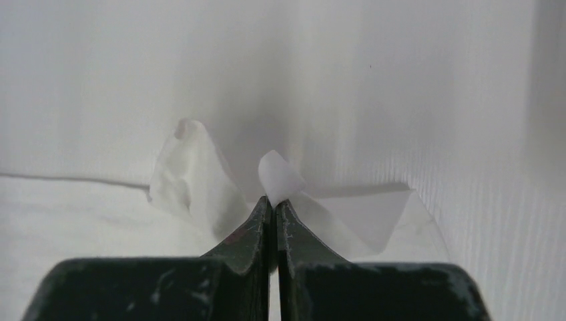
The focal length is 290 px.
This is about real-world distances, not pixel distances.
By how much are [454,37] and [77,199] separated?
12.95 inches

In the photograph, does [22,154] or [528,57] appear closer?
[528,57]

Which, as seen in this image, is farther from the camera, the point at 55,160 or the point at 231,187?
the point at 55,160

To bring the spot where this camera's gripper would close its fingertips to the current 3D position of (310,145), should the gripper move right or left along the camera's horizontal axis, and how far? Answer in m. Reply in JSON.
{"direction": "right", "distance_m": 0.025}

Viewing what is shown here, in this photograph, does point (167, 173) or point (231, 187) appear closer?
point (231, 187)

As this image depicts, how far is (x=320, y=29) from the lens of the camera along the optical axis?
21.4 cm

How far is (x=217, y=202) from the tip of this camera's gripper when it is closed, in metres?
0.075

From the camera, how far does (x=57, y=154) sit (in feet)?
0.830

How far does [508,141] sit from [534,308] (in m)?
0.118

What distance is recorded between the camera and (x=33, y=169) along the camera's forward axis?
25.7 cm

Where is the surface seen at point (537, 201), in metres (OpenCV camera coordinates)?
(0.175, 0.027, 0.196)

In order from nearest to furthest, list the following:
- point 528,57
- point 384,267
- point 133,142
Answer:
point 384,267 < point 528,57 < point 133,142

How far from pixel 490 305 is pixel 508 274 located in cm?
2.6

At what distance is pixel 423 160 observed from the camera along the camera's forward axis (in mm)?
206

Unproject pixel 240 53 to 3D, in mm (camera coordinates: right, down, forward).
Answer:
(-33, -84, 224)

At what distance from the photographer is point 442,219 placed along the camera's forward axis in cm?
20.6

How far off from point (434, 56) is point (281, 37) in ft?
0.363

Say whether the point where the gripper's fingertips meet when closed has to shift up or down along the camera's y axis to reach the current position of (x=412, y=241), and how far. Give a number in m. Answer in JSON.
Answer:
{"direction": "down", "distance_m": 0.037}

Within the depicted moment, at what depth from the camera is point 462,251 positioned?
0.205 metres

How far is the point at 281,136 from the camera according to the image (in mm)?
221

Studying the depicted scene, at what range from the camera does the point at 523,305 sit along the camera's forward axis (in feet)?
0.656

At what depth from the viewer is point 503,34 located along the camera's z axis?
195 mm

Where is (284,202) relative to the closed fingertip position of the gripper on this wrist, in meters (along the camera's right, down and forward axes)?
(0.004, -0.002, -0.016)

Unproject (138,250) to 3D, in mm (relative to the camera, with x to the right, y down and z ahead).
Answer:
(-124, 75, 245)

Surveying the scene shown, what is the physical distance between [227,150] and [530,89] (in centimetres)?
21.9

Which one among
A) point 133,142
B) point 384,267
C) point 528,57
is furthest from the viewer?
point 133,142

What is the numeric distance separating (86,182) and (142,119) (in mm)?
77
